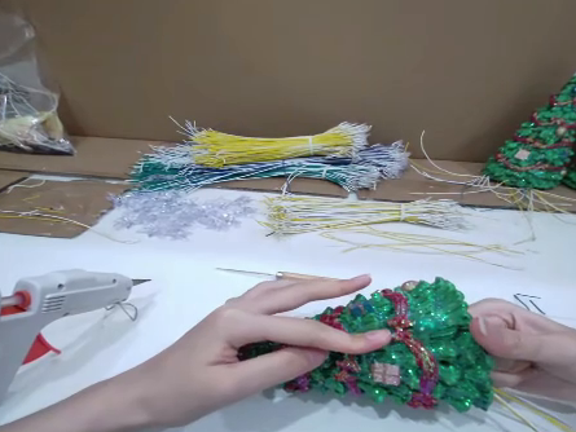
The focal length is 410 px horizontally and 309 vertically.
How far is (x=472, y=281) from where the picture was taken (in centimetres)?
36.3

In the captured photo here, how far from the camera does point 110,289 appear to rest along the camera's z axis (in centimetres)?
27.7

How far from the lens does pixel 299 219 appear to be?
0.447 m

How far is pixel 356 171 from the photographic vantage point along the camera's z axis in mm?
542

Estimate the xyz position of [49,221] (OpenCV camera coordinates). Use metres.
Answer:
(-0.252, 0.010, 0.437)

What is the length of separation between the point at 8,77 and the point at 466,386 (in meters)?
0.748

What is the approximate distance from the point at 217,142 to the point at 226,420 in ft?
1.447

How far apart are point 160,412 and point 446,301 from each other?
0.165 meters

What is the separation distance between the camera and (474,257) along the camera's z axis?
1.307 ft

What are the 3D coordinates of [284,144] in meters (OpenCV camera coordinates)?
(-0.004, -0.128, 0.575)

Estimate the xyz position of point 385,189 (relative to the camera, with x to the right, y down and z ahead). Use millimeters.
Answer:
(129, -44, 540)

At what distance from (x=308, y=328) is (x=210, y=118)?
549 mm

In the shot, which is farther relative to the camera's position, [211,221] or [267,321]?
[211,221]

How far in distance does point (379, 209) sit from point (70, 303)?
334 mm

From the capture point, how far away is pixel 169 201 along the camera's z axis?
0.487m

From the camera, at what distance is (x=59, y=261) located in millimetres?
379

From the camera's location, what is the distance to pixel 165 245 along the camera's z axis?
0.408 m

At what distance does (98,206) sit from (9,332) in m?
0.272

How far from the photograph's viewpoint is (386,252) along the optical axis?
40.3 centimetres
